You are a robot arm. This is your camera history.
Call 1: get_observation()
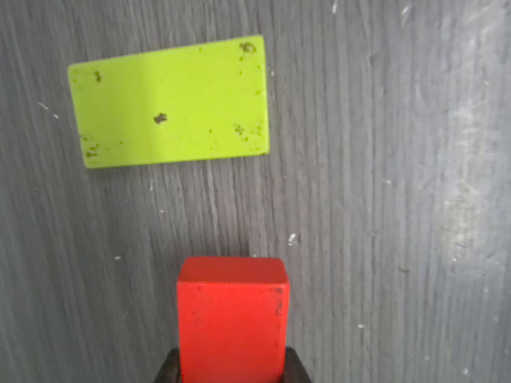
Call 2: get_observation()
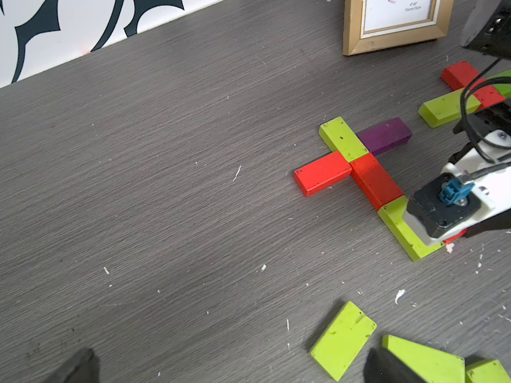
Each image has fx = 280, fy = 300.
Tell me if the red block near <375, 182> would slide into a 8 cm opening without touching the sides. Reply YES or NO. YES
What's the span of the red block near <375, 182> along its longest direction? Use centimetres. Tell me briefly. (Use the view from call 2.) Roughly 5.7 cm.
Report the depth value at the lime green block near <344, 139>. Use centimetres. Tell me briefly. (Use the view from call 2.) Its depth is about 33.5 cm.
